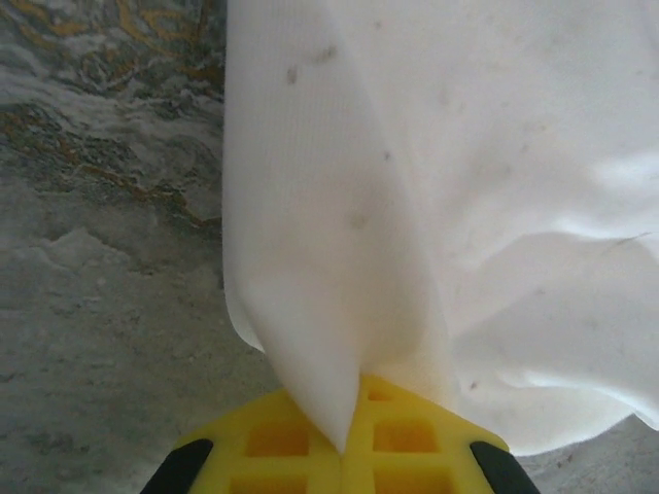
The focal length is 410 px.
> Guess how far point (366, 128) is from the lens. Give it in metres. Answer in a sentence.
Relative to the camera, point (366, 128) sits at a depth of 0.074 m.
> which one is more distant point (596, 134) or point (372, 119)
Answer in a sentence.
Of point (596, 134) and point (372, 119), the more distant from the viewpoint is point (596, 134).
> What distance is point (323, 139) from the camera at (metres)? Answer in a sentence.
From the viewpoint of this photo, point (323, 139) is 0.070 m away.
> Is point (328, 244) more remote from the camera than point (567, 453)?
No
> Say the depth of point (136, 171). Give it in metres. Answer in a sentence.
Point (136, 171) lies at roughly 0.070 m from the camera.
